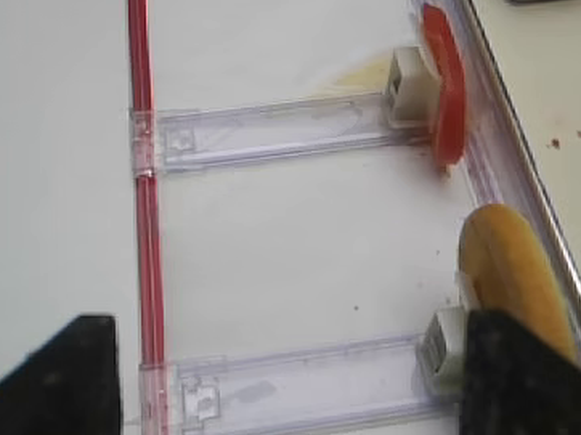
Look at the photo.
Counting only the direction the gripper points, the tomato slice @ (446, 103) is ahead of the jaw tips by 240 mm.
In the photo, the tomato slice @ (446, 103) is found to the right of the gripper.
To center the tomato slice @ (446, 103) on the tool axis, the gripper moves 73 mm right and 24 mm down.
